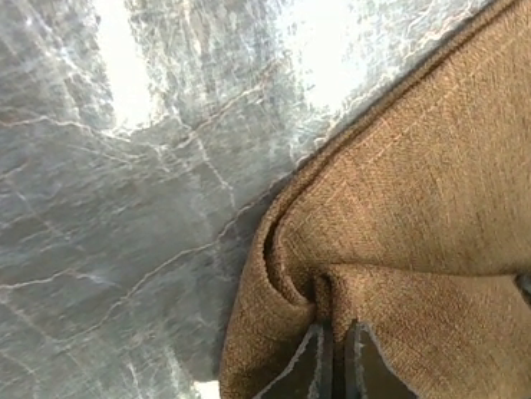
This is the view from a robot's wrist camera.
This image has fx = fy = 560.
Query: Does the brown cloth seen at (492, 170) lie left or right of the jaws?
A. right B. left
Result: A. right
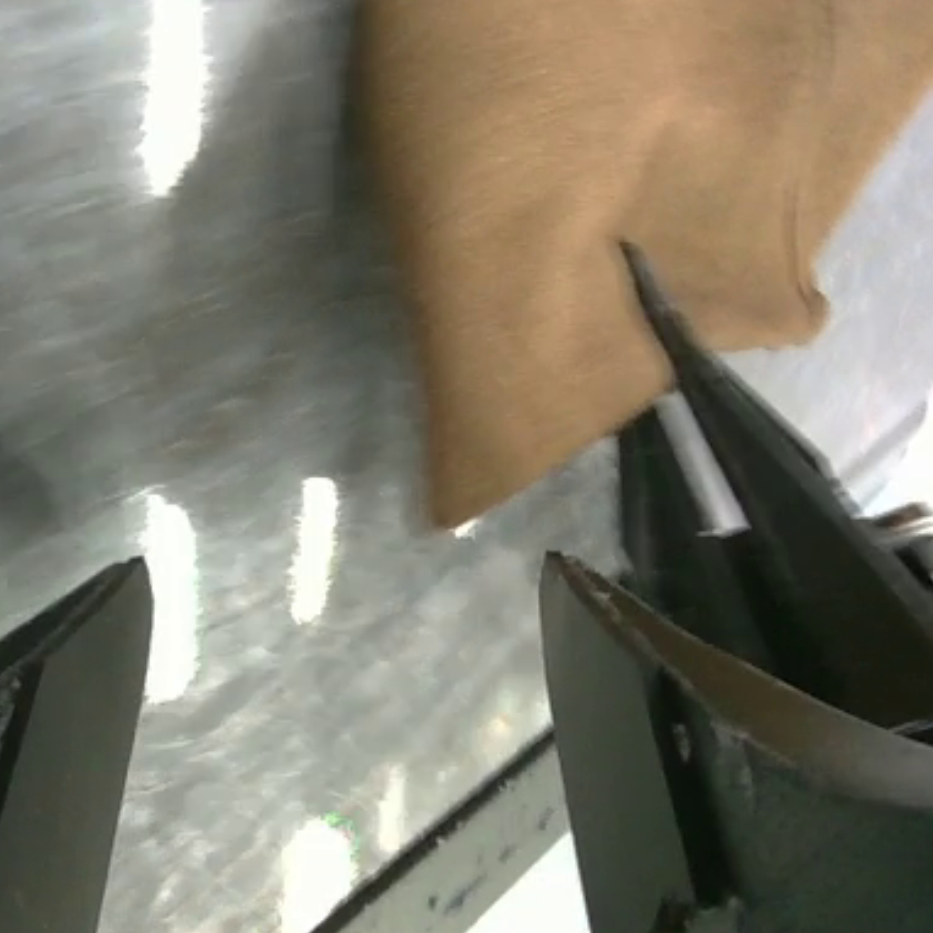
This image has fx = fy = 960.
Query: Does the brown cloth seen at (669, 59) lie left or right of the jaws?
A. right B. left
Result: A. right
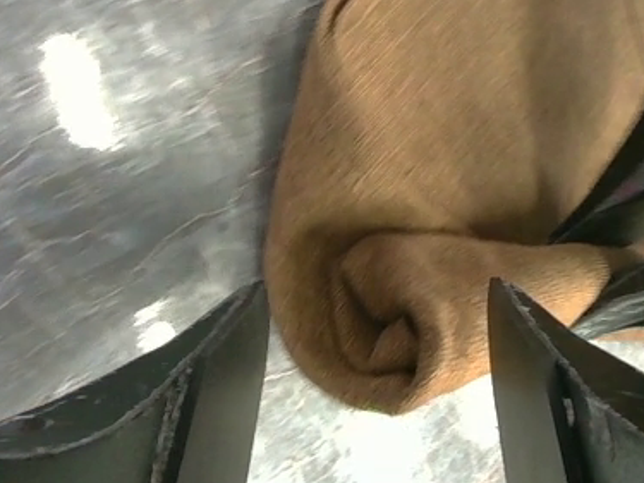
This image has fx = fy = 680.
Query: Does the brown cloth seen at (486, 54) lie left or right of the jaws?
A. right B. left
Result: A. right
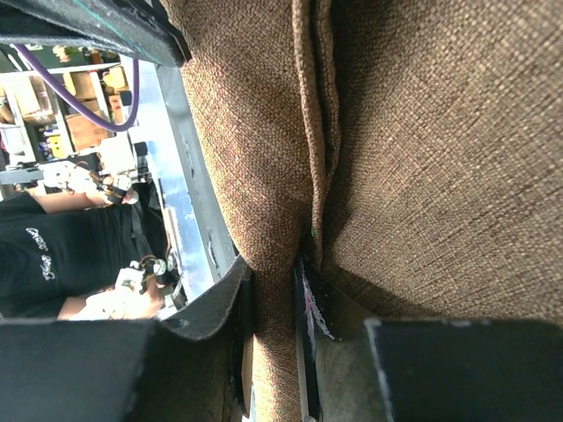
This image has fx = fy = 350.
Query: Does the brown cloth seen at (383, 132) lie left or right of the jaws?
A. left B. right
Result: B. right
